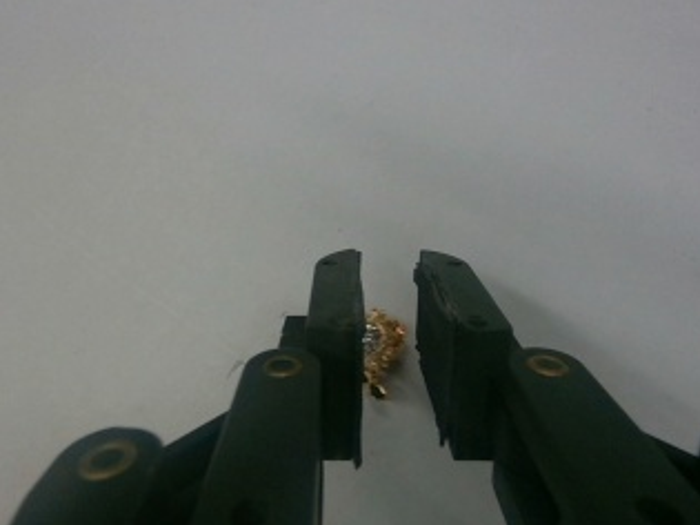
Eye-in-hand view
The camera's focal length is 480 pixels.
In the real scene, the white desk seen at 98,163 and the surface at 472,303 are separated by 14.3 cm, point to point.
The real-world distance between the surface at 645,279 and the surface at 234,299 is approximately 11.1 cm.
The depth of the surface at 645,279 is 12.5 cm.
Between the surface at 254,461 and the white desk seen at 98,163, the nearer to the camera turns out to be the surface at 254,461.
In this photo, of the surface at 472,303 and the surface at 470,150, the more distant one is the surface at 470,150.
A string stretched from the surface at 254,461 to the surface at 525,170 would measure 11.8 cm.
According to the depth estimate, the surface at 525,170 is 14.1 cm from the camera.
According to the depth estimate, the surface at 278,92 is 16.5 cm from the camera.
